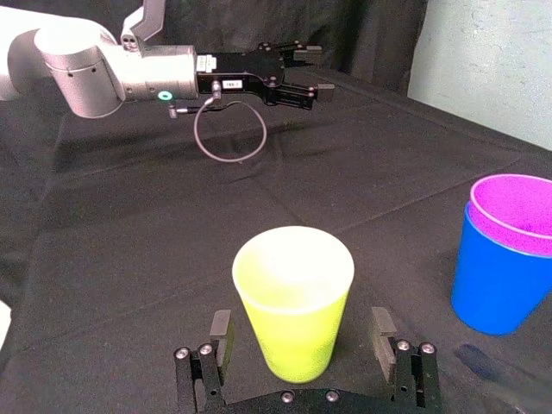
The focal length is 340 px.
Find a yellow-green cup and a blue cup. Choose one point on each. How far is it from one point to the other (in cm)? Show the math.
Yellow-green cup: at (293, 297), depth ≈ 21.1 cm
Blue cup: at (490, 289), depth ≈ 20.4 cm
Gap in the image plane ≈ 11.9 cm
Depth gap = 21.1 - 20.4 = 0.7 cm
Total distance = sqrt(gap in the image plane^2 + depth gap^2) = sqrt(11.9^2 + 0.7^2) = 11.9 cm
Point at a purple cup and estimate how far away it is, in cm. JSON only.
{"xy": [517, 205], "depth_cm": 22.3}
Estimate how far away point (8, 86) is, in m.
0.34
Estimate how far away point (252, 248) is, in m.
0.20
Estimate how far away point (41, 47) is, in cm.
31.8
